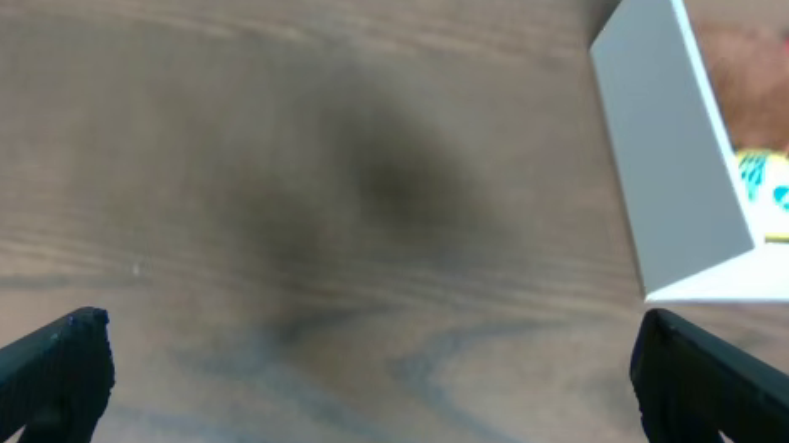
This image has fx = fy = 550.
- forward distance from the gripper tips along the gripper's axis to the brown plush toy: 212 millimetres
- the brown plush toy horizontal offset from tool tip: Right: 219 millimetres
